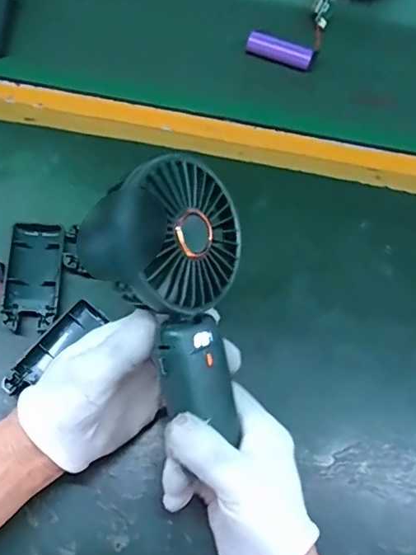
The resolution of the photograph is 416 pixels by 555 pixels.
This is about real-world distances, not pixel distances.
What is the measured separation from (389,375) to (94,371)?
0.812 feet

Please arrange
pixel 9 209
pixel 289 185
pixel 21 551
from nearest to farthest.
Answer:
pixel 21 551
pixel 9 209
pixel 289 185

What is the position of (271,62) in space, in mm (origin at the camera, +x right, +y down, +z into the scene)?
(63, -217, 545)

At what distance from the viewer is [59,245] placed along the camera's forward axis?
42.0cm

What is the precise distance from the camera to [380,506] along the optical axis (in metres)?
0.378

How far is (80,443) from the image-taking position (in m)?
0.314

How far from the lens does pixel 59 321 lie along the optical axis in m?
0.396

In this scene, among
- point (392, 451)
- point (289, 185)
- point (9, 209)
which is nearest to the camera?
point (392, 451)

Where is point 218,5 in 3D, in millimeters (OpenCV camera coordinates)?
(9, -284, 563)

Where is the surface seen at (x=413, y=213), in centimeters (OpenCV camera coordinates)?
(18.3, -5.6, 47.9)

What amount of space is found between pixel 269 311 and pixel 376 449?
5.36 inches

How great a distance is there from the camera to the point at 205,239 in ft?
0.963

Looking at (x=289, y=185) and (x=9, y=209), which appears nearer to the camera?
(x=9, y=209)

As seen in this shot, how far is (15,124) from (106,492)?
34.1 centimetres

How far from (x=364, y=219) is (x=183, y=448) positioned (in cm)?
29.4

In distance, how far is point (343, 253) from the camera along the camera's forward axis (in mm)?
460

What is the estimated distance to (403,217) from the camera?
478mm

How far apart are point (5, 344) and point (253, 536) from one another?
0.242 metres

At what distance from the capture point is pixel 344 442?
1.294 ft

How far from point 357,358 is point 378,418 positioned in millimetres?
50

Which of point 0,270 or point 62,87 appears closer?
point 0,270

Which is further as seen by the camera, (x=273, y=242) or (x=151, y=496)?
(x=273, y=242)

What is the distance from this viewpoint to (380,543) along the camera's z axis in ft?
1.207
